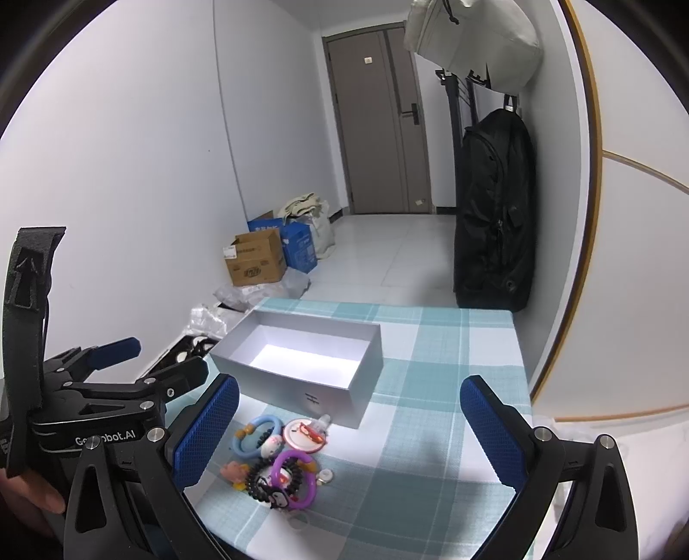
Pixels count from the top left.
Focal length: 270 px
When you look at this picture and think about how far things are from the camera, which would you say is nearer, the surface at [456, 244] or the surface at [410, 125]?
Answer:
the surface at [456, 244]
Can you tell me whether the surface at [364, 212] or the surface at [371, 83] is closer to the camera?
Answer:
the surface at [371, 83]
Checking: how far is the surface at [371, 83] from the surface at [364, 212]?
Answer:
4.5 feet
